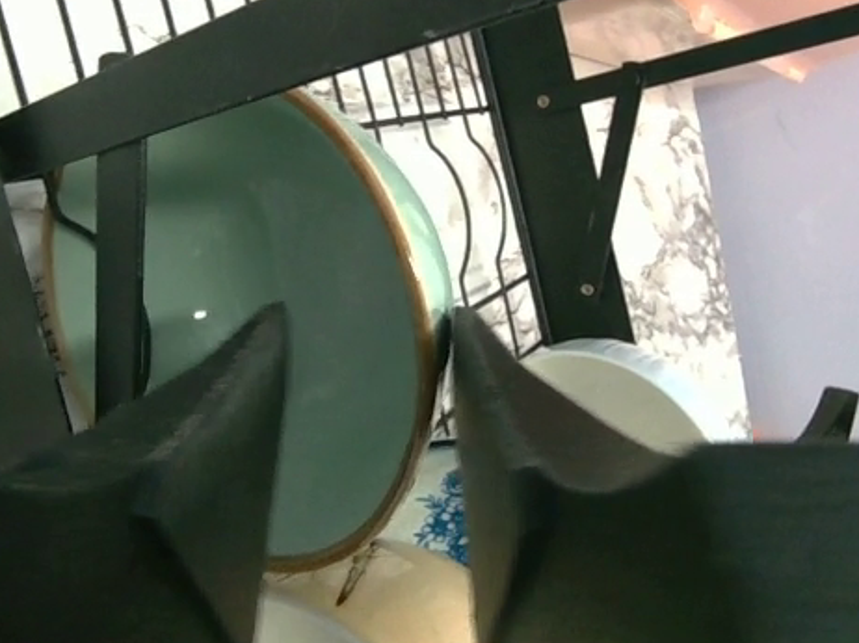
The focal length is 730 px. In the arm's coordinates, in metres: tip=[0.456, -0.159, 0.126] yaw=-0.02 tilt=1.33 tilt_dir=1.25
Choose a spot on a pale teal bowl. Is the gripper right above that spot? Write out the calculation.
Pale teal bowl: at (268, 279)
Spot straight below the gripper: (160, 355)
Gap right in the picture ≈ 0.011 m
Gap up in the picture ≈ 0.018 m
Picture right, in the arm's axes = (cos(yaw), sin(yaw)) = (cos(-0.02), sin(-0.02)) = (1.000, -0.020)
Picture up, in the arm's axes = (-sin(yaw), cos(yaw)) = (0.020, 1.000)
Move = gap right * picture right + gap up * picture up = 0.011 * (1.000, -0.020) + 0.018 * (0.020, 1.000) = (0.011, 0.018) m
New position = tip + move = (0.456, -0.159) + (0.011, 0.018) = (0.467, -0.141) m
Distance to move = sqrt(0.011^2 + 0.018^2) = 0.021 m
Lined up (within 0.02 m)? 0.021 >= 0.02, so no
